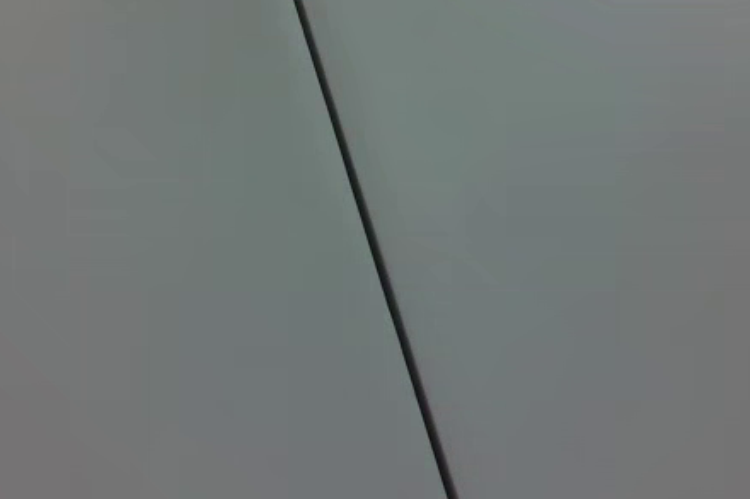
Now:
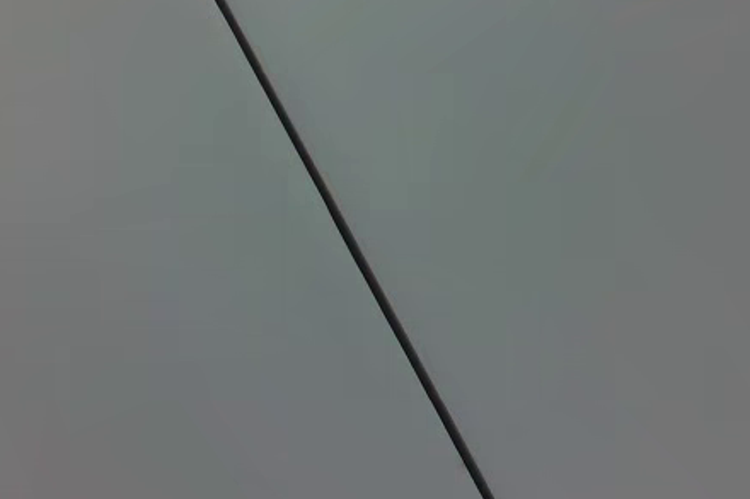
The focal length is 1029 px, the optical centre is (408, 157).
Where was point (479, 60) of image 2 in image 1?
[671, 432]
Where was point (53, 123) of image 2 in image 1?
[191, 412]
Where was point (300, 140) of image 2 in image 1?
[451, 483]
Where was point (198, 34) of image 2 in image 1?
[362, 339]
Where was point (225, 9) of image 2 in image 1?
[396, 316]
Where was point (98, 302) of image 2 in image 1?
out of view
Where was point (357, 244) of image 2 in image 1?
out of view
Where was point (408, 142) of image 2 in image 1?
out of view
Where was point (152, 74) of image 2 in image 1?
[306, 375]
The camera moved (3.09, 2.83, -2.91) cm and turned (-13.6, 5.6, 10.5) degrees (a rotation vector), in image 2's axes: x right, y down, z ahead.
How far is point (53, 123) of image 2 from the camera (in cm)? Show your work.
In image 1: (191, 412)
Lens distortion: small
With the camera's turn undone = (191, 412) rotated by (13.6, -5.6, -10.5) degrees = (121, 211)
Shift in y = 211 - 123 = 88 px
Pixels from centre = 211 - 157 = 54 px
Depth = (focal length * move down - pixels from centre * move ahead) / shift = (1029 * 2.83 - 54 * (-2.91)) / 88 = (2912.07 - (-157.14)) / 88 = 3069.21 / 88 = 34.9 cm
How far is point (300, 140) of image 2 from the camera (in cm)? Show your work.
In image 1: (451, 483)
Lens distortion: small
With the camera's turn undone = (451, 483) rotated by (13.6, -5.6, -10.5) degrees = (385, 226)
Shift in y = 226 - 140 = 86 px
Pixels from centre = 226 - 157 = 69 px
Depth = (focal length * move down - pixels from centre * move ahead) / shift = (1029 * 2.83 - 69 * (-2.91)) / 86 = (2912.07 - (-200.79)) / 86 = 3112.86 / 86 = 36.2 cm
